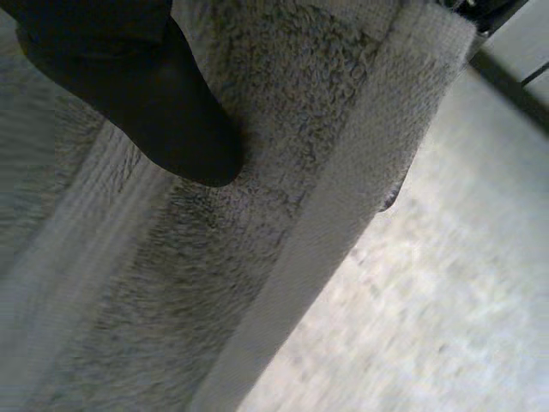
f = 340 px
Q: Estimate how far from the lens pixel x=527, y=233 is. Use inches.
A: Maybe 31.7 inches.
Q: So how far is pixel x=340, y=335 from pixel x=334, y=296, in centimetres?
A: About 6.3 centimetres, straight-line.
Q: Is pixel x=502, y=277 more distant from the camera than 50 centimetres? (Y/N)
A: Y
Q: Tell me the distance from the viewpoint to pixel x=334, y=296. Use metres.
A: I'd say 0.589 metres.
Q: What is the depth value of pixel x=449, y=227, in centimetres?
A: I'd say 73.4 centimetres.
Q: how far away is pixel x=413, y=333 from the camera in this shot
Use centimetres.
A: About 60.7 centimetres from the camera.
